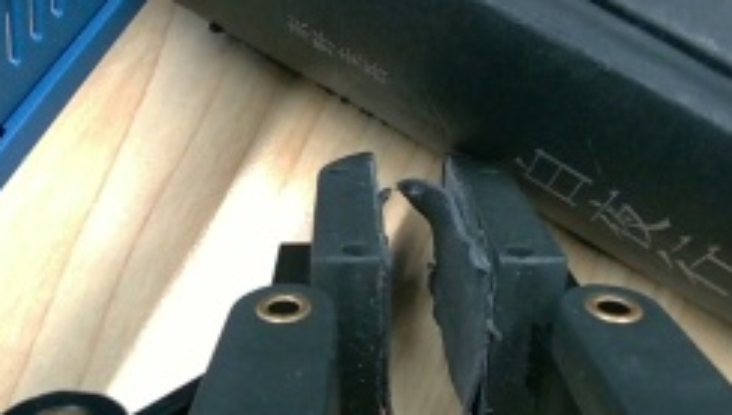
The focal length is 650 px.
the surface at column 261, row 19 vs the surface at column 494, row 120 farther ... surface at column 261, row 19
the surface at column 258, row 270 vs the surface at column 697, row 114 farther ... surface at column 258, row 270
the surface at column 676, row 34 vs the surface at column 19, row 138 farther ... surface at column 19, row 138
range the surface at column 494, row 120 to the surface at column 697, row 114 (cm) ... 3
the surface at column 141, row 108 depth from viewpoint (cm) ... 13
